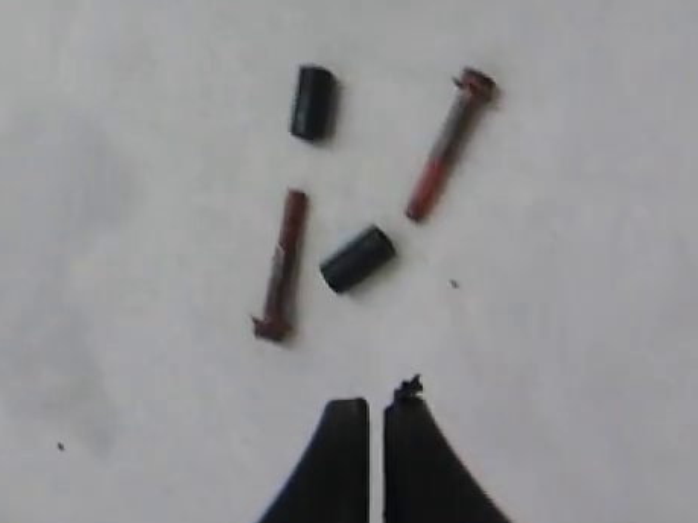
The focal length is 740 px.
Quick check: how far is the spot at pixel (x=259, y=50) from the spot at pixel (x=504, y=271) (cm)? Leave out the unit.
17.5

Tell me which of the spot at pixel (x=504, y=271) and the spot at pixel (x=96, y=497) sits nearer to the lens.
spot at pixel (x=504, y=271)

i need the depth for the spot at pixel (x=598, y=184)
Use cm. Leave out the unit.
33.4

